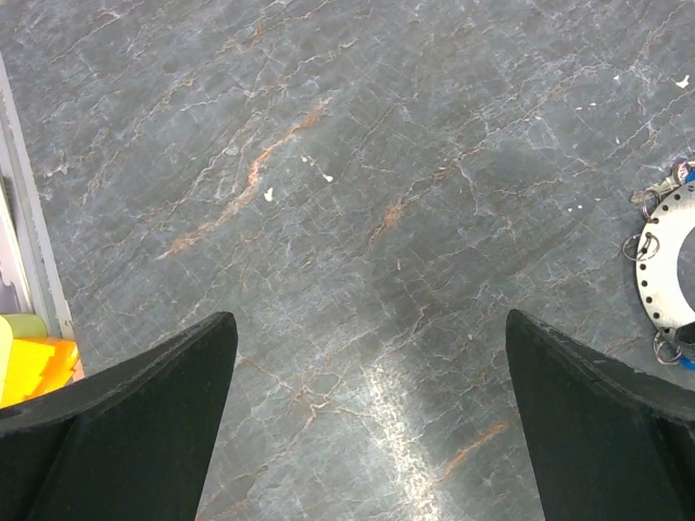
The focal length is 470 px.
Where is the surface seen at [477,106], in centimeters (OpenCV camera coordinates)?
(9.7, -11.5, 34.6)

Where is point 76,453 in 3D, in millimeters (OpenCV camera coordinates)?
(-41, 29, 72)

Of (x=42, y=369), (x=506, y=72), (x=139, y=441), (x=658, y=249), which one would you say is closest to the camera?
(x=139, y=441)

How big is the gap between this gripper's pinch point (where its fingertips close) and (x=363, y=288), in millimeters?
196

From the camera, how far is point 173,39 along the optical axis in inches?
15.48

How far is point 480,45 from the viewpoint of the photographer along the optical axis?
1.150ft

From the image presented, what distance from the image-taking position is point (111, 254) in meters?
0.381

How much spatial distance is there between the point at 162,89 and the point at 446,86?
0.751 feet

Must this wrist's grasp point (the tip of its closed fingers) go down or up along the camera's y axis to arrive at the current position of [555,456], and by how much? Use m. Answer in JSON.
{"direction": "down", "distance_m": 0.027}

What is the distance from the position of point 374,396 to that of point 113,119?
0.305 metres

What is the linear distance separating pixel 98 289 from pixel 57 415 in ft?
1.111

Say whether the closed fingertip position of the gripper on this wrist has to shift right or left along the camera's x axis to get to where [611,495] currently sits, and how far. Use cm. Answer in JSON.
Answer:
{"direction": "right", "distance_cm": 4.1}

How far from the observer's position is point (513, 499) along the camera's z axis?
31.3 centimetres

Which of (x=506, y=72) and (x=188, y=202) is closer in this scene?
(x=506, y=72)

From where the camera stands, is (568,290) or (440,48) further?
(440,48)

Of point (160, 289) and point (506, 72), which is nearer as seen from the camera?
point (506, 72)

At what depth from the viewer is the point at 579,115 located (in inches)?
13.11

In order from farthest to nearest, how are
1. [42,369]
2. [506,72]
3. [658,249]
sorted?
[42,369], [506,72], [658,249]

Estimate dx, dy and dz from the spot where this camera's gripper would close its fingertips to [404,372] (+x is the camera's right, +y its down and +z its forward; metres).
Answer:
(0.034, 0.061, 0.185)

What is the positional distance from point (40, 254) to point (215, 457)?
218mm

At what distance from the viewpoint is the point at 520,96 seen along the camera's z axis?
34.1 centimetres

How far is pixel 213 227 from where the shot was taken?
14.55 inches

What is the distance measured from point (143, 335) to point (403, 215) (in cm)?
21.9

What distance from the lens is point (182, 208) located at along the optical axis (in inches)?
14.77

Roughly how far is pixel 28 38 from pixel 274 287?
1.012 ft

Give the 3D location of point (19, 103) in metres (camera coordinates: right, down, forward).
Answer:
(-0.277, -0.133, 0.410)

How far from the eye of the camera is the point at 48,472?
0.218 ft
